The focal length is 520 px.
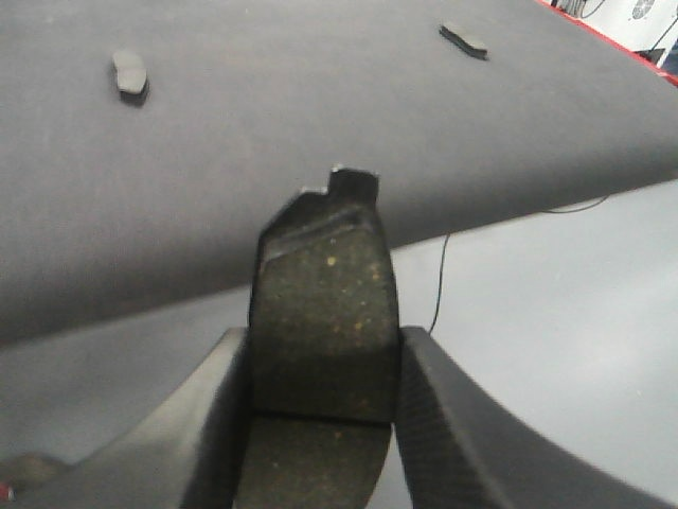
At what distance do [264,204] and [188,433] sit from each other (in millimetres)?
437

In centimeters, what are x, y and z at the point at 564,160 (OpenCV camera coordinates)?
(29.9, -8.8, 65.4)

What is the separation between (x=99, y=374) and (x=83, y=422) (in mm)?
110

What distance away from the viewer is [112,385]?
3.700 feet

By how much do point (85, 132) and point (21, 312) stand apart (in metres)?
0.208

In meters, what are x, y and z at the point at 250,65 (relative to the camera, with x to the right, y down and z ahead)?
(-0.098, -0.220, 0.695)

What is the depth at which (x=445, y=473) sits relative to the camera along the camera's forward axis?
0.254 feet

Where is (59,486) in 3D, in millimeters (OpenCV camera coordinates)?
(-31, 30, 63)

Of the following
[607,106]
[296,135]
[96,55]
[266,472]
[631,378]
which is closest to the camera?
[266,472]

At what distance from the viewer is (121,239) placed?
0.457 m

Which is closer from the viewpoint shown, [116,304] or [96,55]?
[116,304]

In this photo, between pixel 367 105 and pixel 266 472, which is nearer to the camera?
pixel 266 472

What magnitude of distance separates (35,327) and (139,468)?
42.1cm

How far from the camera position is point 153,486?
0.207 feet

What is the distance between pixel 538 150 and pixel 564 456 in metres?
0.639

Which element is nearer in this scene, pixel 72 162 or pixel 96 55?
pixel 72 162

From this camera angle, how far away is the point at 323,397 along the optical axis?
0.115m

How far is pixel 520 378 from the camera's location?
1.271m

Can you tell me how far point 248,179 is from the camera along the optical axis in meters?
0.528

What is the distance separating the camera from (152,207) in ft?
1.587

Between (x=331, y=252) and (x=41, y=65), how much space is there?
0.640m

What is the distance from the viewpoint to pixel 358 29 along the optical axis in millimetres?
831

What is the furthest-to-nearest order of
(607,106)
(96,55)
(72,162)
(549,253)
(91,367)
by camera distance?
(549,253) > (91,367) > (607,106) > (96,55) > (72,162)
